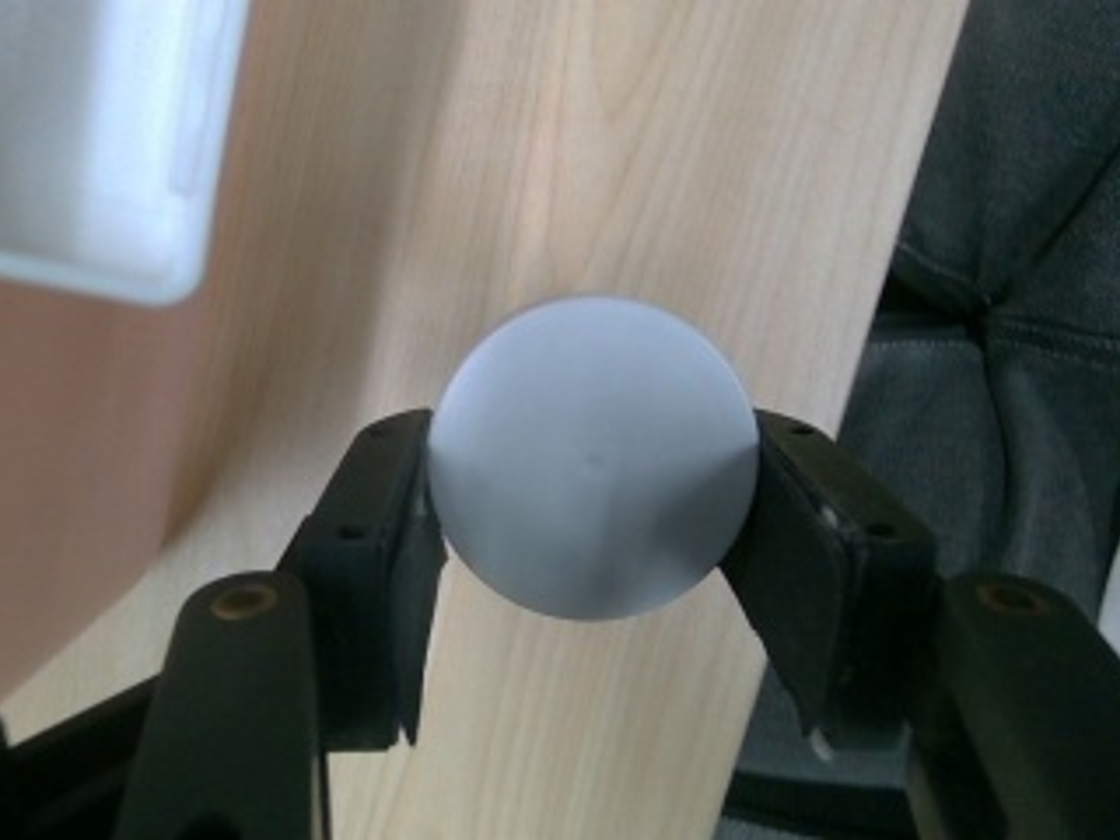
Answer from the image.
Check whether the width of the pale round disc is under 0.02 metres.
Answer:
no
From the camera, how far is the pale round disc (m)?
Answer:
0.090 metres
